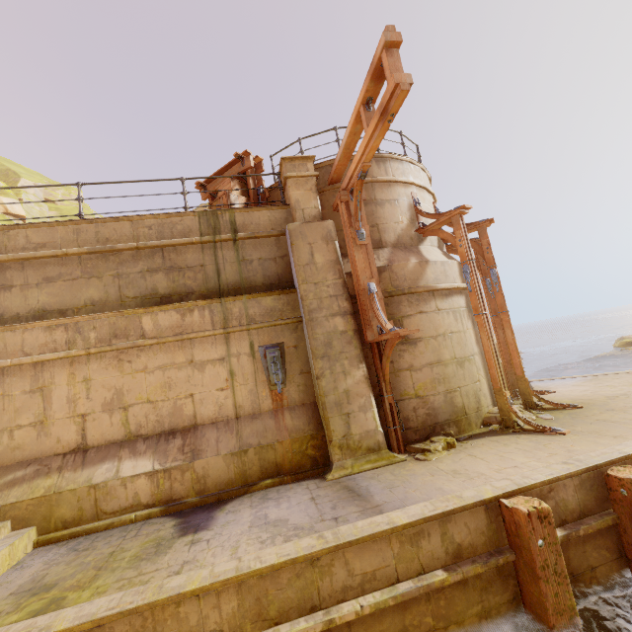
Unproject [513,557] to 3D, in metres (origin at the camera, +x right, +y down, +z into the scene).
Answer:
(2.50, 3.05, 3.99)

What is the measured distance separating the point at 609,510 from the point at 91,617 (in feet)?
21.5

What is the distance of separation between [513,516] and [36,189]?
34300 mm

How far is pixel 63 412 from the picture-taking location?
19.3ft

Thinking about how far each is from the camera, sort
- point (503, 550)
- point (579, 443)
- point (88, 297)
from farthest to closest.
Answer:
point (88, 297), point (579, 443), point (503, 550)

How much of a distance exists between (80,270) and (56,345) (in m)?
1.58

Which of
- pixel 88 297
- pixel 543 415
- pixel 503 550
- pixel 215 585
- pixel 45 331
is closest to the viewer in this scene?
pixel 215 585

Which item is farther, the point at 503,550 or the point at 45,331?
the point at 45,331

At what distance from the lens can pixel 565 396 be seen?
859 cm

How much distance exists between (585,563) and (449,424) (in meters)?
2.88

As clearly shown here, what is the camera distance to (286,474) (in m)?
6.01

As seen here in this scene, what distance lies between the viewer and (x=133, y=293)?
21.8ft

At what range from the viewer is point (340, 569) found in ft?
12.2

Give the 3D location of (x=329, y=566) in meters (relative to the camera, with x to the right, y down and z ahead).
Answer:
(0.16, 2.93, 3.70)

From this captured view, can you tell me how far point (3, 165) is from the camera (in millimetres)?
24484

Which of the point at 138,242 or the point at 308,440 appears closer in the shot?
the point at 308,440

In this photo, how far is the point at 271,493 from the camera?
5590 mm

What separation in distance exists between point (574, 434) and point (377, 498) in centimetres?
398

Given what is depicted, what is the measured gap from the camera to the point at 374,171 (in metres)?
8.05

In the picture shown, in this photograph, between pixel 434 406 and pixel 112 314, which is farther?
pixel 434 406

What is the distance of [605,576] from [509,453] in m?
1.75

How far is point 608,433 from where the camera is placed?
5570 millimetres

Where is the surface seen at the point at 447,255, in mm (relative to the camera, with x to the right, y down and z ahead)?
(3481, -1604, 8344)
